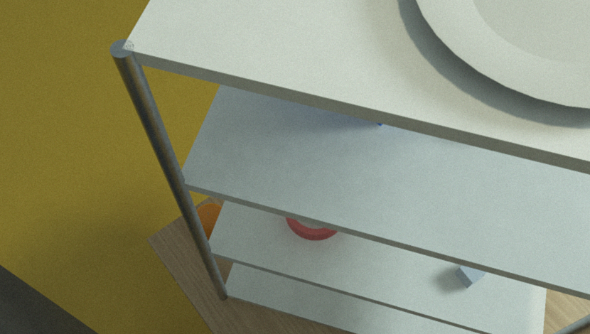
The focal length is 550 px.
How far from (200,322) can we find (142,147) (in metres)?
0.669

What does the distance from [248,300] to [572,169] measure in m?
0.738

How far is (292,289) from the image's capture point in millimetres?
1044

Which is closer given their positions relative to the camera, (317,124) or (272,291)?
(317,124)

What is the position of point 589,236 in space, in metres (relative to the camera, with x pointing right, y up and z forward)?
(0.324, -0.077, 0.606)

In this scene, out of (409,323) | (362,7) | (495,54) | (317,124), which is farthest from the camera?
(409,323)

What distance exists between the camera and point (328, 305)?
3.377 feet

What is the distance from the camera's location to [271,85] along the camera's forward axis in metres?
0.423

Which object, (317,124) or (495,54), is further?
(317,124)

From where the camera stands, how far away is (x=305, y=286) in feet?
3.436

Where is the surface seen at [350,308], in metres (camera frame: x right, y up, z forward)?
(0.103, -0.263, 1.027)

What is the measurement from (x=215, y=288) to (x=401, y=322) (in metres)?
0.347

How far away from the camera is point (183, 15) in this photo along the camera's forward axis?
0.455 meters

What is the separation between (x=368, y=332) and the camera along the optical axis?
1005 millimetres

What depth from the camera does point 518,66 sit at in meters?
0.415

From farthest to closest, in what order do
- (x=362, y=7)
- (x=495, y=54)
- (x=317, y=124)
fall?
(x=317, y=124) > (x=362, y=7) > (x=495, y=54)

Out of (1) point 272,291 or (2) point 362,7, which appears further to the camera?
(1) point 272,291

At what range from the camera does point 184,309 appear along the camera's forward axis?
5.544 ft

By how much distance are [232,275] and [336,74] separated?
707mm

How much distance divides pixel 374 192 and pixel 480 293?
0.297 meters

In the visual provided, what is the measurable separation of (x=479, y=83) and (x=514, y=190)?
0.839ft

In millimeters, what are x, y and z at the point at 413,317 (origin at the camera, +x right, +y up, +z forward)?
(219, -278, 1018)

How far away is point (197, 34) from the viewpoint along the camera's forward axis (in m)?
0.446
